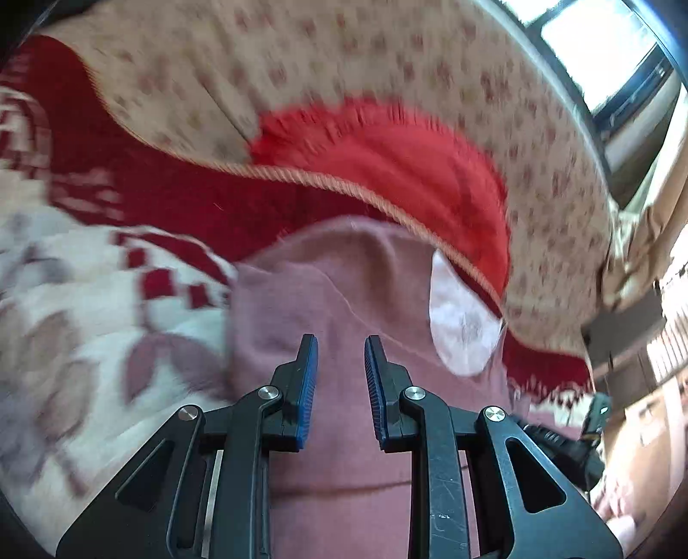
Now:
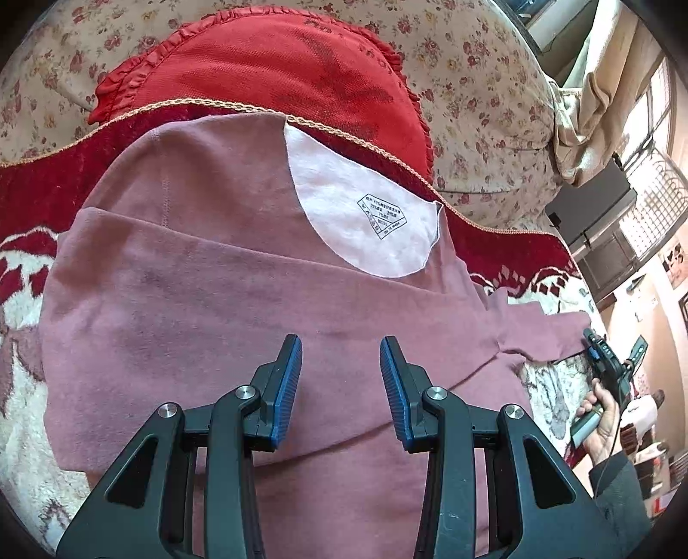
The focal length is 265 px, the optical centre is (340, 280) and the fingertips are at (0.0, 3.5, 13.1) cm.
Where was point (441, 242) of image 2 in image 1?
[496, 351]
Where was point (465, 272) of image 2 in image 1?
[504, 376]
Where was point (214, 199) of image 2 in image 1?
[378, 294]
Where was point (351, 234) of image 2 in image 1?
[449, 340]
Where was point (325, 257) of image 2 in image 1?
[430, 354]
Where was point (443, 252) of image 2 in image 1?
[495, 359]
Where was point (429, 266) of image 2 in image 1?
[485, 369]
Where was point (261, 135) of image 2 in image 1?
[420, 257]
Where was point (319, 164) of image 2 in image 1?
[446, 286]
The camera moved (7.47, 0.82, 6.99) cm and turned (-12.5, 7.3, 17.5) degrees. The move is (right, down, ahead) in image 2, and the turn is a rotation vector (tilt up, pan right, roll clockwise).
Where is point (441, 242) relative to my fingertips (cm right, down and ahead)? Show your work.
Match in image 1: (496, 351)
Lens distortion: too large to triangulate
Depth ≈ 28.6 cm
Right of the camera ≈ 11.6 cm
Down from the camera ≈ -4.3 cm
From the fingertips = (right, down, depth) - fingertips = (11.6, -4.3, 28.6) - (0.0, 3.5, 13.1) = (11.6, -7.8, 15.5) cm
Is that point where the fingertips would close? no
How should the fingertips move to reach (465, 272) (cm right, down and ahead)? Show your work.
Match in image 1: (504, 376)
Lens distortion: too large to triangulate
Depth ≈ 32.3 cm
Right of the camera ≈ 16.6 cm
Down from the camera ≈ -1.0 cm
From the fingertips = (right, down, depth) - fingertips = (16.6, -1.0, 32.3) - (0.0, 3.5, 13.1) = (16.6, -4.5, 19.2) cm
Is that point where the fingertips would close? no
